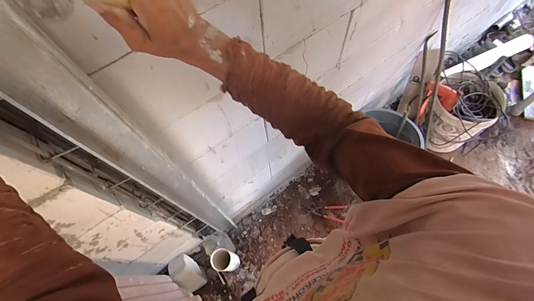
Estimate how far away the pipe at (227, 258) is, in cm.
131.3
